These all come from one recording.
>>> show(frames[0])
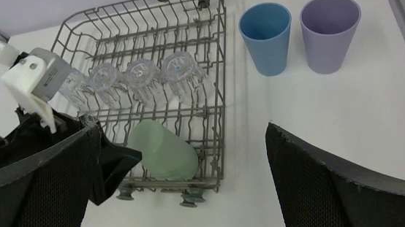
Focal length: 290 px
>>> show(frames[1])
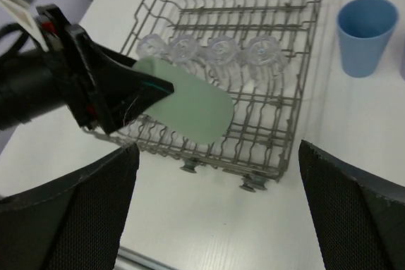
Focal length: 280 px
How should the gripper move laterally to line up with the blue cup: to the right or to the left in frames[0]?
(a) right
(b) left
(a) right
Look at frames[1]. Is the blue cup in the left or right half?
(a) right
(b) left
(a) right
